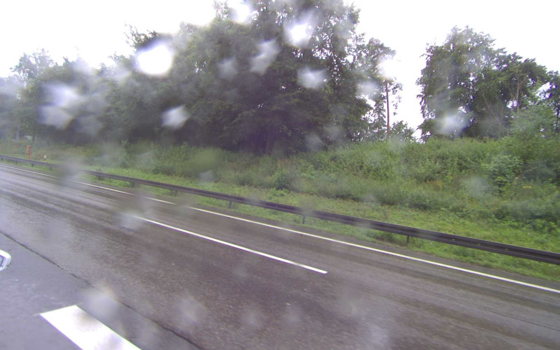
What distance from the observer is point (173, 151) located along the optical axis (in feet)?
87.0

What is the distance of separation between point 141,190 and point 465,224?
16.6 m

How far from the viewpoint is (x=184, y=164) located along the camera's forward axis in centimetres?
2206

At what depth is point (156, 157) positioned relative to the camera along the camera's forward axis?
25951mm

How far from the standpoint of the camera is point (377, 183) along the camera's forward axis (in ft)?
44.8

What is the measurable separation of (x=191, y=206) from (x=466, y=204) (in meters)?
11.8

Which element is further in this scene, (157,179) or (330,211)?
(157,179)

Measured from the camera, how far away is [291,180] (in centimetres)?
1601

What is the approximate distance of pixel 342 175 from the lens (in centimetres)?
1645

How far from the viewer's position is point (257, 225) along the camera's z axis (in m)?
10.1

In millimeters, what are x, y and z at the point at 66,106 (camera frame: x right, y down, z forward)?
(-27900, -9580, 37367)

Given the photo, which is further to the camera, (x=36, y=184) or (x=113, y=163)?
(x=113, y=163)

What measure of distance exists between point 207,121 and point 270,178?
47.4ft

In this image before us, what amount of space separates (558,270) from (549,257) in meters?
0.51

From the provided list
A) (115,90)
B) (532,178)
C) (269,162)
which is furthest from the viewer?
(115,90)

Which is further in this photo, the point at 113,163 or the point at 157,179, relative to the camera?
the point at 113,163

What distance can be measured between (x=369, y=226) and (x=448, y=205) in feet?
13.9

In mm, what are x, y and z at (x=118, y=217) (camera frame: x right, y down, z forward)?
(-4574, 930, 8086)

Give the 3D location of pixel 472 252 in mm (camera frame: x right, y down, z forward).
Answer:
(6046, 2122, 9125)

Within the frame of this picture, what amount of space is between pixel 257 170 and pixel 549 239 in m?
14.9

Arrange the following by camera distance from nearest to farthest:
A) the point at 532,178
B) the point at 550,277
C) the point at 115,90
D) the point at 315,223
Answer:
1. the point at 550,277
2. the point at 315,223
3. the point at 532,178
4. the point at 115,90

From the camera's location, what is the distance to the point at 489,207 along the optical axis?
11461mm

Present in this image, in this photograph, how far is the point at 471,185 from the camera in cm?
1248
